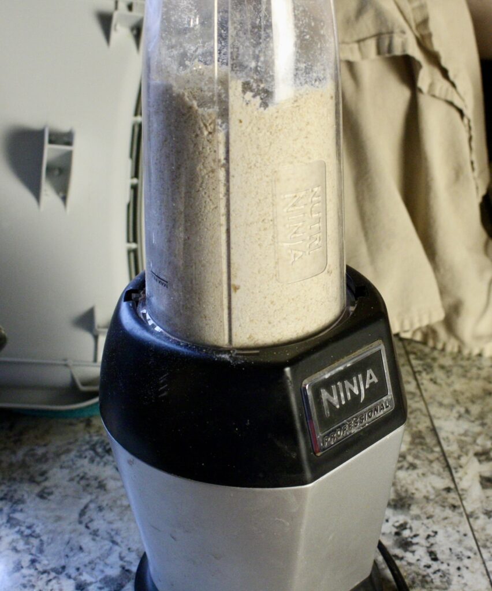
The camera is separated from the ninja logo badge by 0.48 metres.
